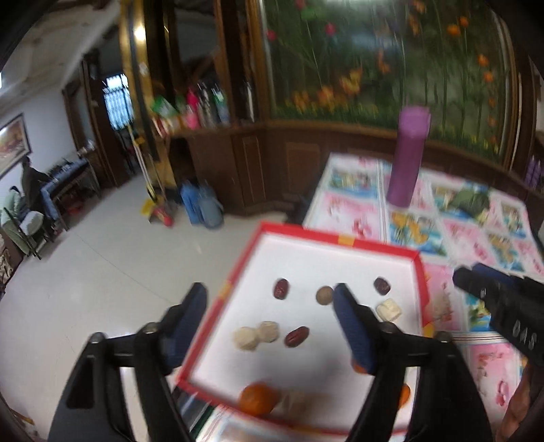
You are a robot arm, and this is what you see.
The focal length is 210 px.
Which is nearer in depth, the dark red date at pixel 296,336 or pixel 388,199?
the dark red date at pixel 296,336
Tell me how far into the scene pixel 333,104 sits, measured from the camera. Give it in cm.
106.5 centimeters
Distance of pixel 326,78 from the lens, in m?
0.984 meters
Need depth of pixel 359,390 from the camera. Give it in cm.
15.5 centimeters
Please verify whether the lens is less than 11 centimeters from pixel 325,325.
nope
